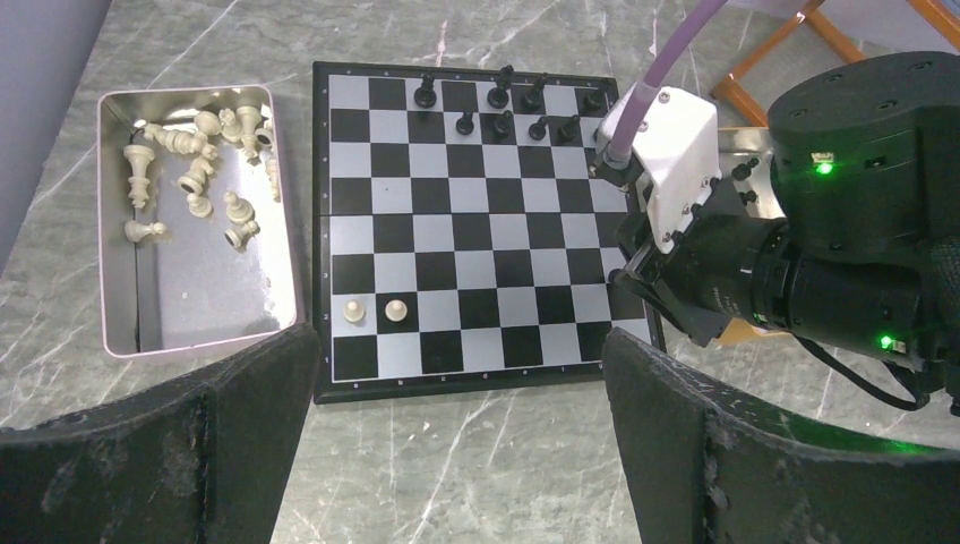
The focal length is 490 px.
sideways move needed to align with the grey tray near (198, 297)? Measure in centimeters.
Estimate: 20 cm left.
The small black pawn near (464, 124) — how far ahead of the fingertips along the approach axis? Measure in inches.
The small black pawn near (464, 124): 11 in.
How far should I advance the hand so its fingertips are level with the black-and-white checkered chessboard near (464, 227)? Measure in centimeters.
20 cm.
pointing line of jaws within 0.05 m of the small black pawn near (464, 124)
nope
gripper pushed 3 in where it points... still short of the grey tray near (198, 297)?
yep
